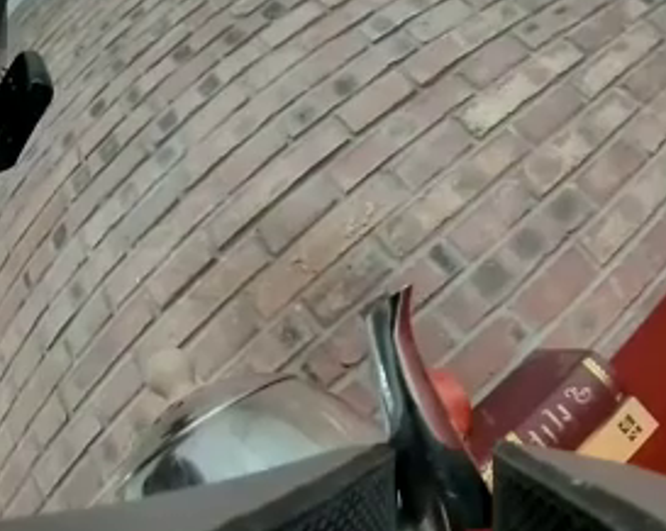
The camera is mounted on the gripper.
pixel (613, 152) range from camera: 0.378 meters
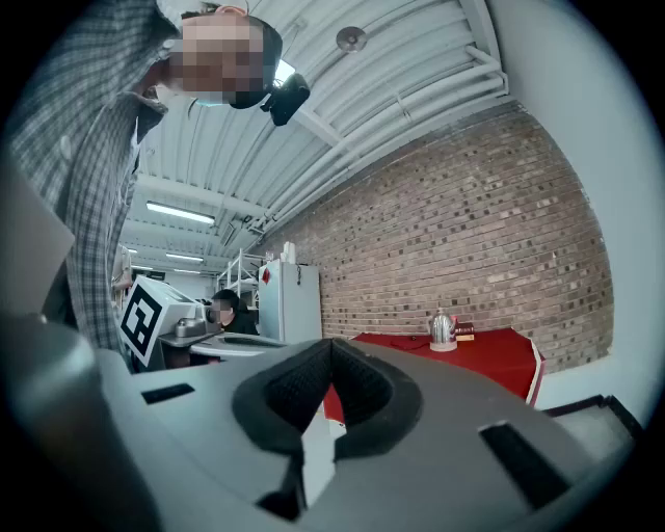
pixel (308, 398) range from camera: 0.071 meters
